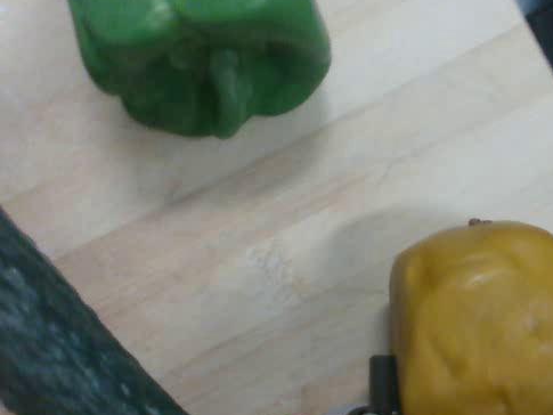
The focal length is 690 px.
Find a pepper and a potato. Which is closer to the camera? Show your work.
Pepper: at (200, 56), depth ≈ 18.7 cm
Potato: at (496, 348), depth ≈ 16.1 cm
Compare the depths: 16.1 < 18.7
Answer: potato
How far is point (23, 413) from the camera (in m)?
0.192
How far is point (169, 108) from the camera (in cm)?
20.4
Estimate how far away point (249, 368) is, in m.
0.223
